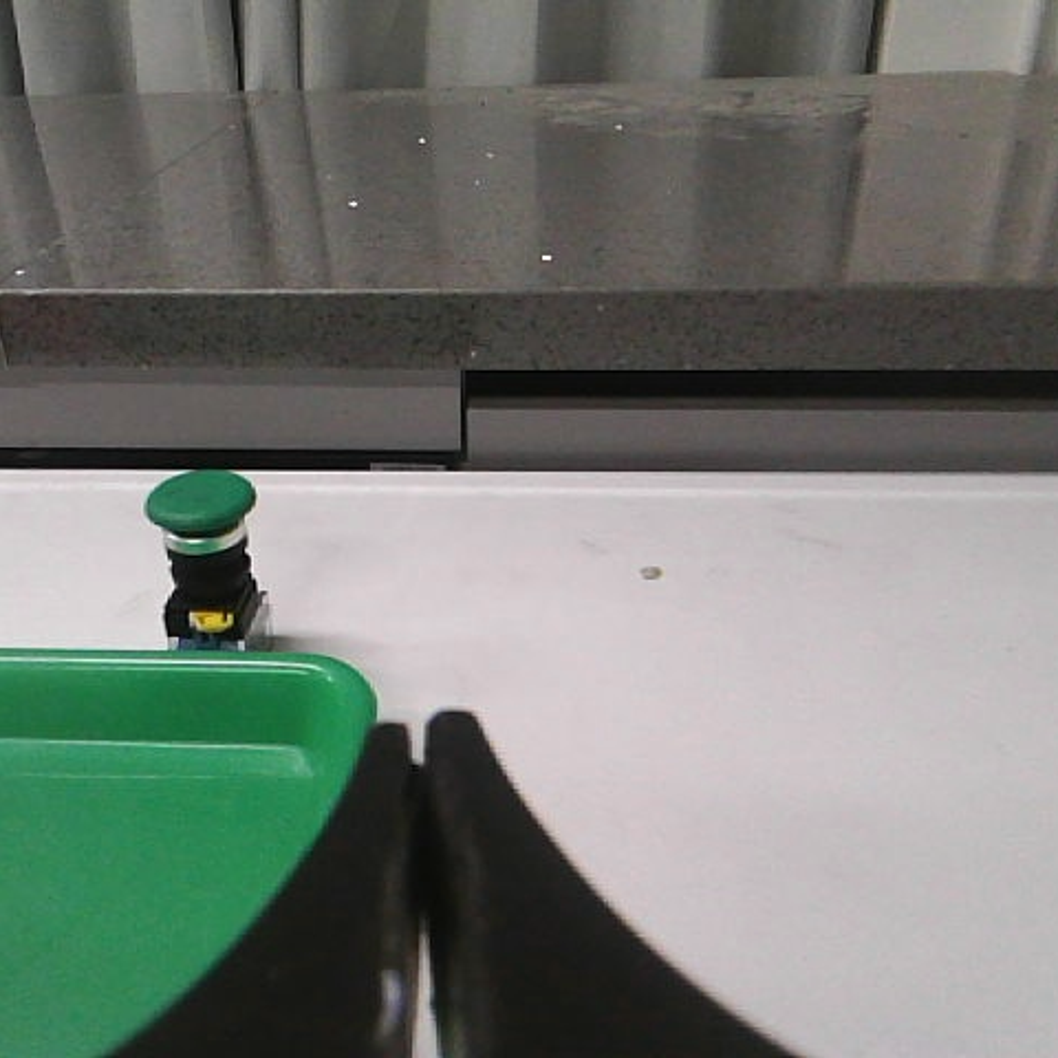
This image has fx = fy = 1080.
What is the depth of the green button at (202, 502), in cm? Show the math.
Physical size: about 3.6 cm
Edge pixels: (146, 502), (252, 502)
Size in the image = 252 - 146 = 106 px
Depth = focal length * physical size / size in the image = 1080 * 3.6 / 106 = 36.7 cm
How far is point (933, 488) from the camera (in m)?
0.521
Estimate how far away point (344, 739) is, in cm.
35.6
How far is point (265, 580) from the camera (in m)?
0.473
